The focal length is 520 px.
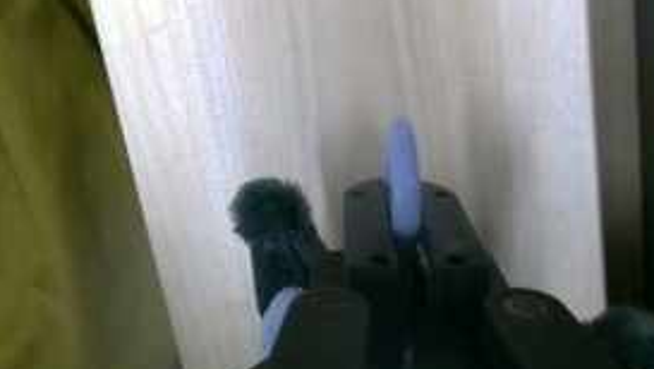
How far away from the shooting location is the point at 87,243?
0.215m

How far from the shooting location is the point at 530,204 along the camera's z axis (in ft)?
0.424

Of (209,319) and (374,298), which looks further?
(209,319)

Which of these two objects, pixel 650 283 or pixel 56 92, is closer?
pixel 650 283

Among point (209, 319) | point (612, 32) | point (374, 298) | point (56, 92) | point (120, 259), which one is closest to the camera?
point (374, 298)

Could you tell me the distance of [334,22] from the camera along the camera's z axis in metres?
0.129

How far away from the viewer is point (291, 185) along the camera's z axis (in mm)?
141

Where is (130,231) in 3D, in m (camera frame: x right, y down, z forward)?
(-0.083, 0.020, 0.223)

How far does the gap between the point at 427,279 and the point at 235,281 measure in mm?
89

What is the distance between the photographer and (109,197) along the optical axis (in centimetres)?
21.6

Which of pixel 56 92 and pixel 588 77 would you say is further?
pixel 56 92

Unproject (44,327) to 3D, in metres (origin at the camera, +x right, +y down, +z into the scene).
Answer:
(-0.125, 0.063, 0.234)

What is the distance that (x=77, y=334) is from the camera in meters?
0.225

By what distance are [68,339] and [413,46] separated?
195 millimetres

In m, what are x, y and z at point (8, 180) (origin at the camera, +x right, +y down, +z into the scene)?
(-0.126, -0.001, 0.211)

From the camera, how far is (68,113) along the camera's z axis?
20.2 centimetres

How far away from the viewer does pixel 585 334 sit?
0.208 feet

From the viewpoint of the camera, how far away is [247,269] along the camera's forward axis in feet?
0.507

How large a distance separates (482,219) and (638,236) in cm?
3.8

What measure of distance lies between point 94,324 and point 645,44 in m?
0.226

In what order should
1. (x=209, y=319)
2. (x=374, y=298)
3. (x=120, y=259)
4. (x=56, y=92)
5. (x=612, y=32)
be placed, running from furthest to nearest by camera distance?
(x=120, y=259) > (x=56, y=92) > (x=209, y=319) > (x=612, y=32) > (x=374, y=298)

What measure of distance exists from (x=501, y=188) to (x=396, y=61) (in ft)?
0.136

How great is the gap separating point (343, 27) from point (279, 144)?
1.38 inches
